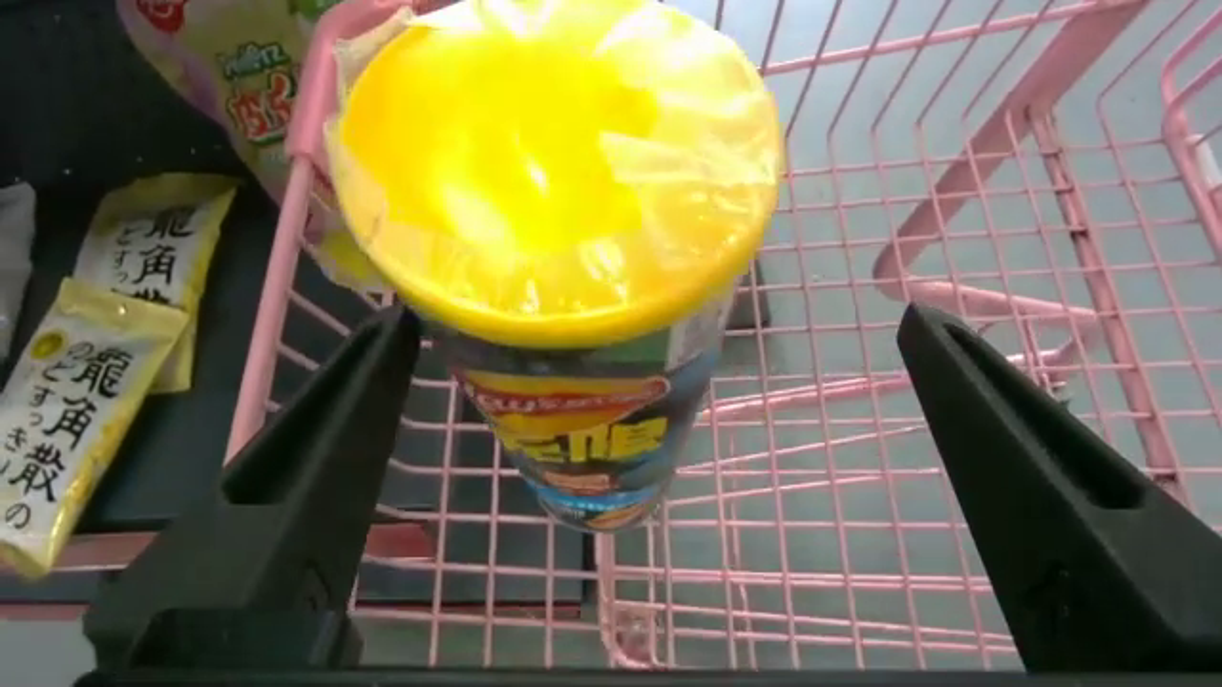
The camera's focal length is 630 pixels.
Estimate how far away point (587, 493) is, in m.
0.191
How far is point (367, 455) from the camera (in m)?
0.097
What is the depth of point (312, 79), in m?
0.238
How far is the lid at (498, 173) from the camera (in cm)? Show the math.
True size ≈ 6.8 cm
Edges: (333, 173), (778, 173)
Apparent size = 778 - 333 = 445 px
Depth = focal length * true size / apparent size = 630 * 6.8 / 445 = 9.6 cm
